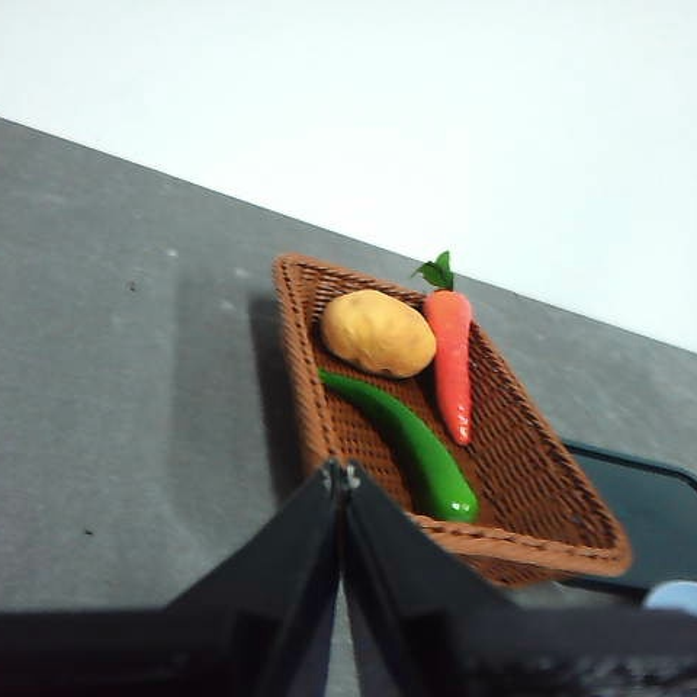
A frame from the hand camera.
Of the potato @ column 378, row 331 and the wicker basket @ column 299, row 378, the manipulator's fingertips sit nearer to the wicker basket.
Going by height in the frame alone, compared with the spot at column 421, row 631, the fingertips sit higher.
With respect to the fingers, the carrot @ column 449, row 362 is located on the right.
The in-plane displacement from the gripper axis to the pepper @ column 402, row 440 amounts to 40 millimeters right and 132 millimeters down.
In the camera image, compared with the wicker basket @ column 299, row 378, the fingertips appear lower.
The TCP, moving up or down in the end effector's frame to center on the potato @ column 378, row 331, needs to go 86 millimeters down.
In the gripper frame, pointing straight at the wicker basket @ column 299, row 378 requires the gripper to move down.
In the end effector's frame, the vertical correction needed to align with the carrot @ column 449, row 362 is 115 millimeters down.
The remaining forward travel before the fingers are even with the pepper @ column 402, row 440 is 261 millimeters.
